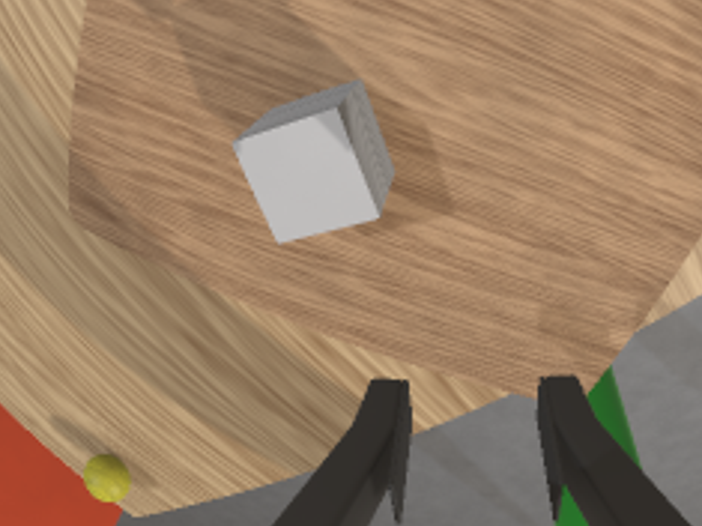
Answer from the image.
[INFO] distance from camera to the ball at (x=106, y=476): 0.364 meters
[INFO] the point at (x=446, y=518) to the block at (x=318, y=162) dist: 1.625 meters
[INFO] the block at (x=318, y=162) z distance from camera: 0.167 meters
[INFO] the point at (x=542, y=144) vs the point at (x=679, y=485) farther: the point at (x=679, y=485)
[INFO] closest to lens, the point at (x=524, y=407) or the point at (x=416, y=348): the point at (x=416, y=348)
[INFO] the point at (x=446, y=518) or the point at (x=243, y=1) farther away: the point at (x=446, y=518)
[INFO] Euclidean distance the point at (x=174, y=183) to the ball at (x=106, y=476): 0.269 meters
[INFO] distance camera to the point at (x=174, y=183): 0.232 meters
